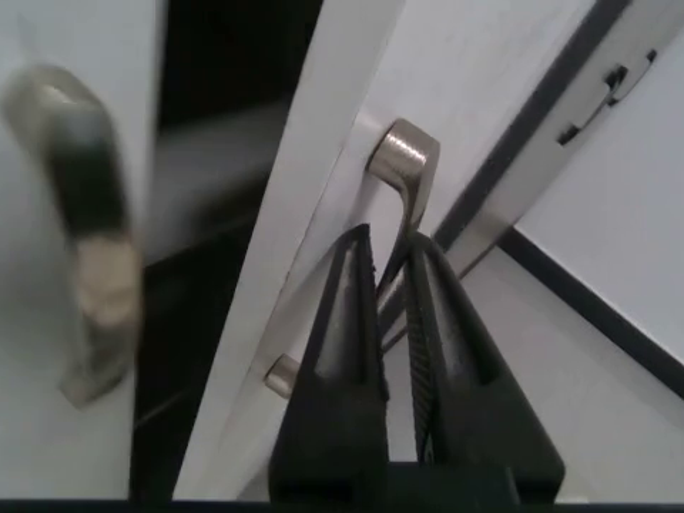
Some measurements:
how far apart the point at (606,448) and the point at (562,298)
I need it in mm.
I get 273 mm.

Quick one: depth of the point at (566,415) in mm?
Looks like 825 mm.

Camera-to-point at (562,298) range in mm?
It's 889 mm away.

